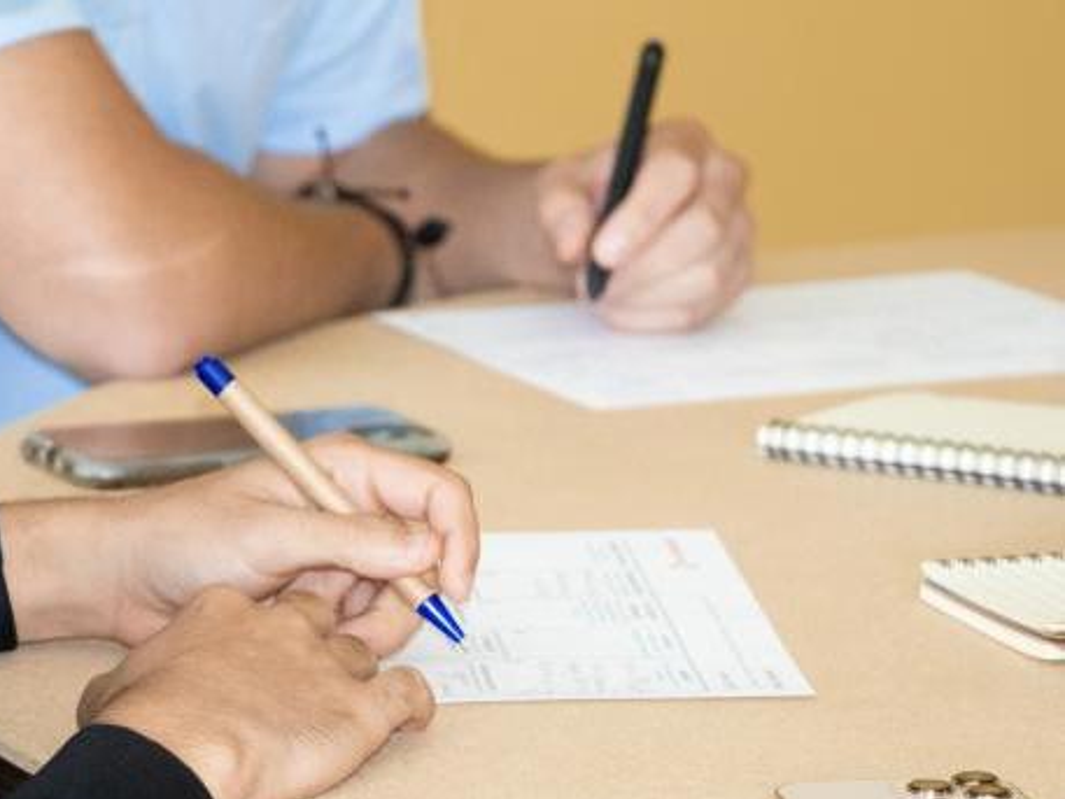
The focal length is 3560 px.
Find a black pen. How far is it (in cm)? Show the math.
Pixel: (628, 150)
Edges: (590, 297), (656, 40)
Size in the image = √((656 − 590)² + (297 − 40)²) = 265 px
Actual size ≈ 12.0 cm
Depth = focal length × actual size ÷ size in the image = 3560 × 12.0 ÷ 265 = 161.2 cm
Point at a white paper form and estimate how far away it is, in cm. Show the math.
Pixel: (609, 625)
Edges: (390, 662), (767, 620)
Size in the image = √((767 − 390)² + (662 − 620)²) = 379 px
Actual size ≈ 12.6 cm
Depth = focal length × actual size ÷ size in the image = 3560 × 12.6 ÷ 379 = 118.4 cm
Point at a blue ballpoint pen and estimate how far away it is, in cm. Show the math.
Pixel: (313, 481)
Edges: (201, 359), (462, 639)
Size in the image = √((462 − 201)² + (639 − 359)²) = 383 px
Actual size ≈ 12.8 cm
Depth = focal length × actual size ÷ size in the image = 3560 × 12.8 ÷ 383 = 119.0 cm
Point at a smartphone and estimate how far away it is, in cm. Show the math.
Pixel: (203, 443)
Edges: (26, 457), (446, 439)
Size in the image = √((446 − 26)² + (457 − 439)²) = 420 px
Actual size ≈ 16.2 cm
Depth = focal length × actual size ÷ size in the image = 3560 × 16.2 ÷ 420 = 137.3 cm
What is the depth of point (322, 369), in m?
1.541
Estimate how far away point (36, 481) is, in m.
1.363
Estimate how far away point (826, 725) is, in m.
1.101
